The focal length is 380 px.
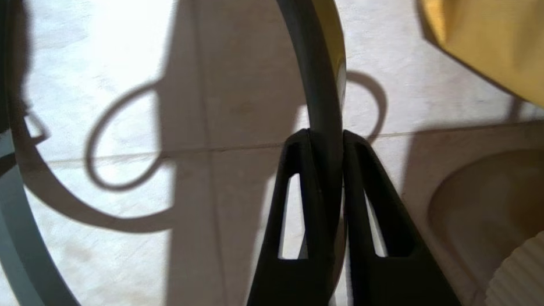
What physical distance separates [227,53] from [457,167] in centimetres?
24.7

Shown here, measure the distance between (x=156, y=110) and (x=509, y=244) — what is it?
0.292 m

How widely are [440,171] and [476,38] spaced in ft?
0.538

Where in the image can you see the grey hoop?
(316, 63)

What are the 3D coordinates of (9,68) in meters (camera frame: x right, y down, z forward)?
(-0.174, -0.056, 0.259)

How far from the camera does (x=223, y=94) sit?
289 millimetres

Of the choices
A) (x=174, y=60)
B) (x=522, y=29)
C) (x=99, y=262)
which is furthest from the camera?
(x=99, y=262)

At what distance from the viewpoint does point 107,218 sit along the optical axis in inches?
12.76

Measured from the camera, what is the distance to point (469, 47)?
241 mm

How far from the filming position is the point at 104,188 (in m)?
0.310

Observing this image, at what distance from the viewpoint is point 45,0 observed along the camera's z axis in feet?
0.798

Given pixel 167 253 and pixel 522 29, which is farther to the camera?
pixel 167 253

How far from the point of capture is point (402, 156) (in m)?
0.348

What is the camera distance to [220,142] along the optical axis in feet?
1.010

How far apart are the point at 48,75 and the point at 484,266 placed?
36.8 centimetres

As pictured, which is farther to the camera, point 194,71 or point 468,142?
point 468,142

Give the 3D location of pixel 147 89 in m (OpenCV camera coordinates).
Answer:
(-0.090, -0.046, 0.279)

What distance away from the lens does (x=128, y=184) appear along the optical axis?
31.1cm
